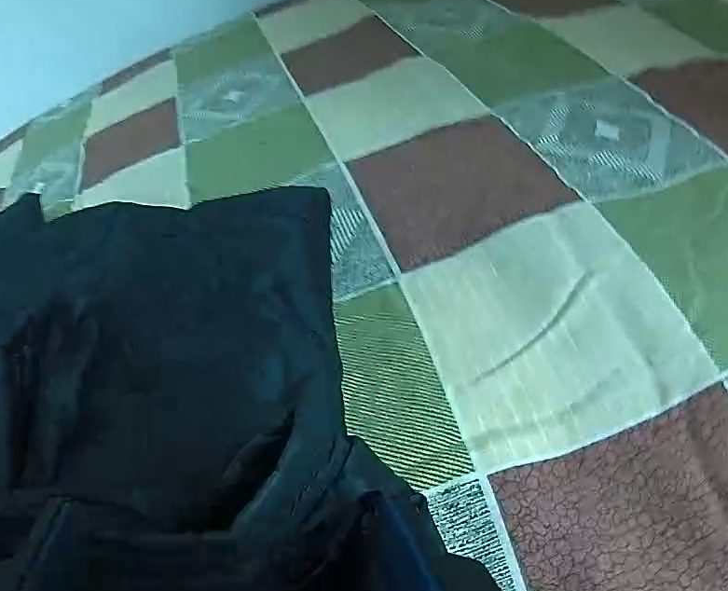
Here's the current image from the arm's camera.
What depth does the camera see the spot at pixel <411, 331> at, in mm? 240 mm
Out of the spot at pixel <34, 179> and the spot at pixel <200, 17>, which one is the farther away? the spot at pixel <200, 17>
Need depth of the spot at pixel <431, 243> from the camera. Measure in mm. 272 mm
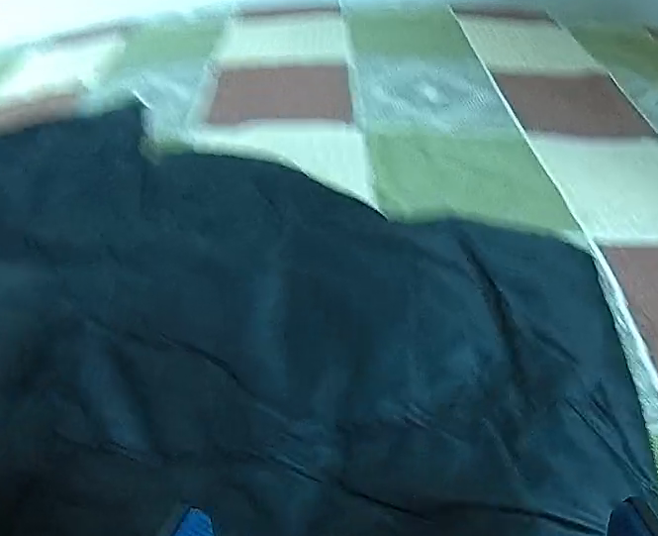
What depth does the camera see the spot at pixel <274, 495> at, in mm? 150 mm
Out of the spot at pixel <232, 485> and the spot at pixel <142, 315>, which one is the farther away? the spot at pixel <142, 315>
Need depth of the spot at pixel <244, 283> from the camera. Measure in mm. 200 mm
